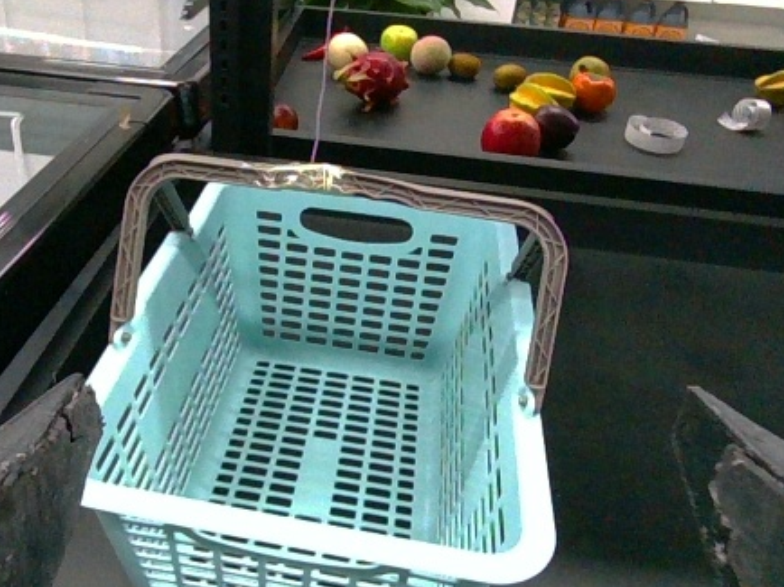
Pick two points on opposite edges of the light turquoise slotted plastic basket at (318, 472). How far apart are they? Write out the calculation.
Actual size: about 28.4 cm
Opposite edges: (97, 367), (543, 448)
Size in pixels = sqrt((543 - 97)^2 + (448 - 367)^2) = 453 px
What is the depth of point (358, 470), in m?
0.656
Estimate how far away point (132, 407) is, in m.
0.483
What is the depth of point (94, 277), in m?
0.765
